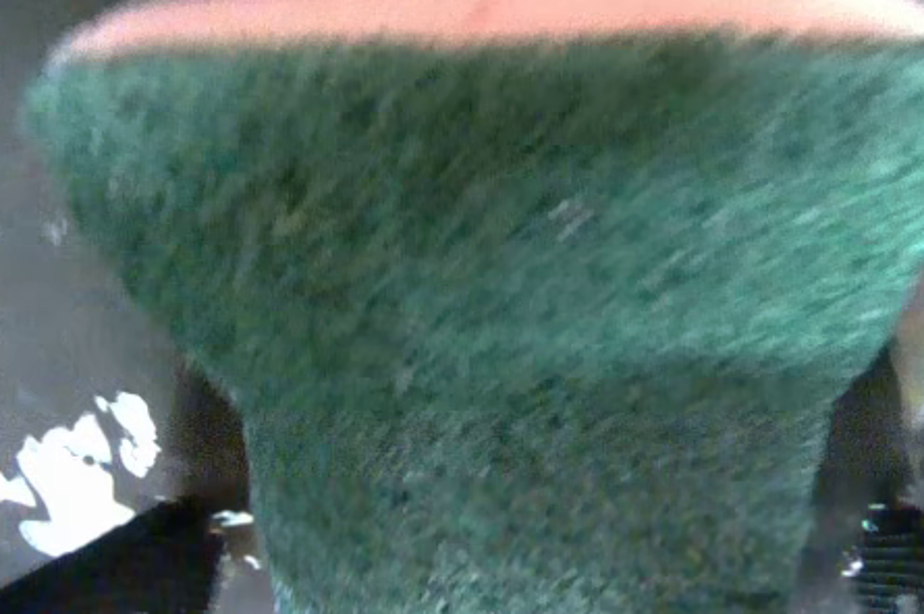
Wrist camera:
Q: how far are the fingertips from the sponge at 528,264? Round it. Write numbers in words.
Five centimetres.

